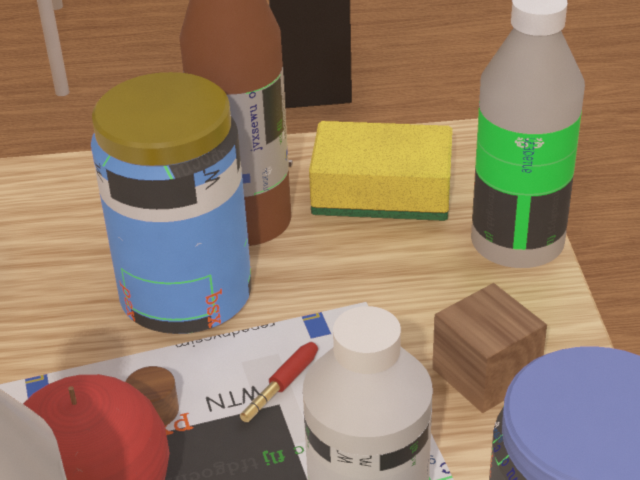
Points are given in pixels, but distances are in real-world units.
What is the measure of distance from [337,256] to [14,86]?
73.66 inches

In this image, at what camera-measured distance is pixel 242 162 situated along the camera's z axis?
0.73 meters

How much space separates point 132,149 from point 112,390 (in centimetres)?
12.9

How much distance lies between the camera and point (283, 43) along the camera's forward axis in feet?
7.51

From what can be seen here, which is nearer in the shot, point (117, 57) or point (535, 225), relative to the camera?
point (535, 225)

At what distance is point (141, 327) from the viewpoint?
2.346ft

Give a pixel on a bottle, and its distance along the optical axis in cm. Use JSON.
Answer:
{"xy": [527, 140], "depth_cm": 68.6}

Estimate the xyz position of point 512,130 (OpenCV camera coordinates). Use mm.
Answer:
(110, -63, 685)

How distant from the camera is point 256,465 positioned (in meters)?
0.63

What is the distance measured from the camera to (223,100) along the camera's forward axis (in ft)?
2.14

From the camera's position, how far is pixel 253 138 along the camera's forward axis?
72.1 centimetres

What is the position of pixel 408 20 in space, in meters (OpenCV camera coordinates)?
(0.196, -0.487, 2.648)

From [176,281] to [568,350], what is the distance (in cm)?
26.6

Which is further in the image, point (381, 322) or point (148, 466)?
point (148, 466)

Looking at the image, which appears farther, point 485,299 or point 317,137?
point 317,137

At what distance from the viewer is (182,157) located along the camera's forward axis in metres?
0.63

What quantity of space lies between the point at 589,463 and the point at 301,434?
0.772ft

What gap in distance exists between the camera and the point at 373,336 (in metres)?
0.53
